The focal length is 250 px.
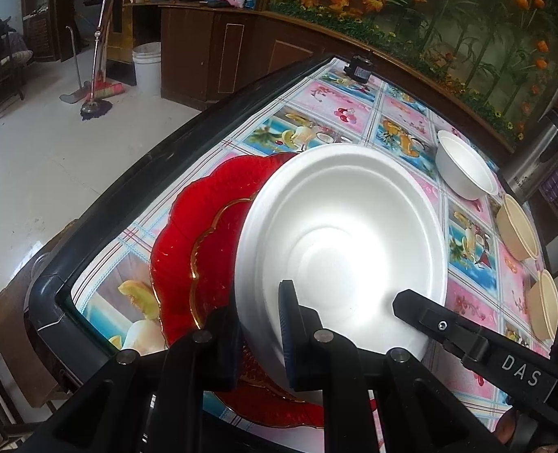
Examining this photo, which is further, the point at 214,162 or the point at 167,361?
the point at 214,162

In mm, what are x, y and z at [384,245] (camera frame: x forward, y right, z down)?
(159, 71, 13)

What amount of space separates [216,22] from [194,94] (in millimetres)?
521

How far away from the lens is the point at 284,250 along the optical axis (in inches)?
5.36

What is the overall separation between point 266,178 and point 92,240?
0.154 metres

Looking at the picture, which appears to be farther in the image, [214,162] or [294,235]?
[214,162]

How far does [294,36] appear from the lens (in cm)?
106.5

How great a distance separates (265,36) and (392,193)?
143.3 centimetres

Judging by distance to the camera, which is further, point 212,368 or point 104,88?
point 104,88

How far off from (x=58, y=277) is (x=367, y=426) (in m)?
0.211

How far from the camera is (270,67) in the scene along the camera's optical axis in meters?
1.265

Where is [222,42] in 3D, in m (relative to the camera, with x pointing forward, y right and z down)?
(1.117, -0.301, -1.042)

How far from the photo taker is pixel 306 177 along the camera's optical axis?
0.413 ft

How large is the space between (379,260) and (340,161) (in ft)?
0.247

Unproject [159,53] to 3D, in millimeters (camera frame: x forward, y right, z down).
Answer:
(1279, -794, -1193)

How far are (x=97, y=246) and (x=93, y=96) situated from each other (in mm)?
1902

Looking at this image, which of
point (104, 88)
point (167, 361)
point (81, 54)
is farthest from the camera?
point (81, 54)

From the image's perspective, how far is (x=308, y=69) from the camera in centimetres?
46.7

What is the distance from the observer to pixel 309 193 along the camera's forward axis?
0.440ft

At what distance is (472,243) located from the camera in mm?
290

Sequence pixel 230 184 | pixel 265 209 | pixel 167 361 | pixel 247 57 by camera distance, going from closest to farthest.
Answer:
pixel 167 361 → pixel 265 209 → pixel 230 184 → pixel 247 57

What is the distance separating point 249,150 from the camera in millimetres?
268

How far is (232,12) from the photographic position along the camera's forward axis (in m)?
0.969
